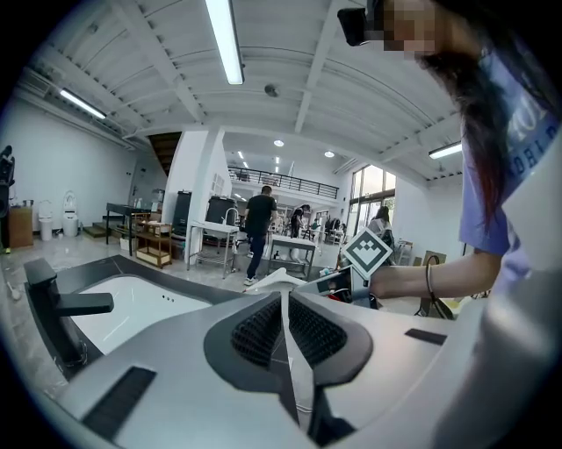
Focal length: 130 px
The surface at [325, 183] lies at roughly 15.8 feet from the camera.
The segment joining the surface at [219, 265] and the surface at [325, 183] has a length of 14.5 feet.
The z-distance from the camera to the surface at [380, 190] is 15.2 feet.
